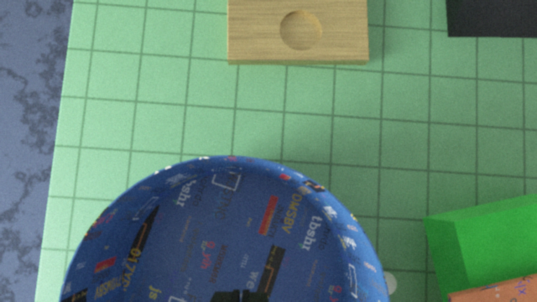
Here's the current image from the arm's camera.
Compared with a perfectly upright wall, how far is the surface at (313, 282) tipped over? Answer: approximately 90 degrees
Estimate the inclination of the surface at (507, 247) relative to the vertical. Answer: approximately 90 degrees
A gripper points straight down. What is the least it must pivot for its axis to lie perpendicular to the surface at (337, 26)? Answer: approximately 0 degrees
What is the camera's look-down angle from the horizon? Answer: approximately 83 degrees
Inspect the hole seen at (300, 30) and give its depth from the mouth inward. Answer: approximately 0.006 m
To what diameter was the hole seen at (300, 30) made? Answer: approximately 0.038 m
